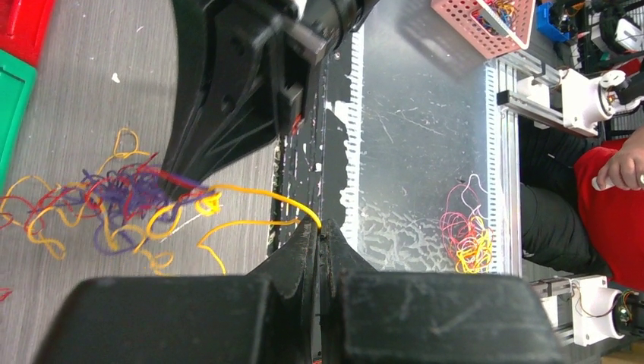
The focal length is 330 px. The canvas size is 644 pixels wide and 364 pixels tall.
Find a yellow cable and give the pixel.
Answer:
(273,195)

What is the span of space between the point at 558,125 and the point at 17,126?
102.7 centimetres

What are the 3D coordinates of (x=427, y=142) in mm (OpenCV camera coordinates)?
(191, -76, 594)

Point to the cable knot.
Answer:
[121,202]

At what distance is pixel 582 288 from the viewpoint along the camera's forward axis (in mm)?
780

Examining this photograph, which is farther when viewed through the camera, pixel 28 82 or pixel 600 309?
pixel 600 309

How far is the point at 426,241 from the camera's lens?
22.54 inches

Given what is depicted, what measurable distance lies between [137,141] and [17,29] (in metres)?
0.129

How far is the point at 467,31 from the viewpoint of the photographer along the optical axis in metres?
0.655

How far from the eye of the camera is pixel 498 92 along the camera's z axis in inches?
28.80

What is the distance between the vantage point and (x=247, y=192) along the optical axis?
1.367 feet

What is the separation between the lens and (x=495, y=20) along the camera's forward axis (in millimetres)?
594

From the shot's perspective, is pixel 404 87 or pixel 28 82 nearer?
pixel 28 82

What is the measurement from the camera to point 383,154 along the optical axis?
538 mm

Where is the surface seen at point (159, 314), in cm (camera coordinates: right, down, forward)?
(-1.6, 1.3, 3.2)

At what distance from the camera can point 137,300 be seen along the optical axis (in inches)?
1.30

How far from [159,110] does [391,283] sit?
39.7cm

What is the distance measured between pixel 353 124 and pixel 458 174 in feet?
0.845

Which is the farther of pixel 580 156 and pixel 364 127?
pixel 580 156
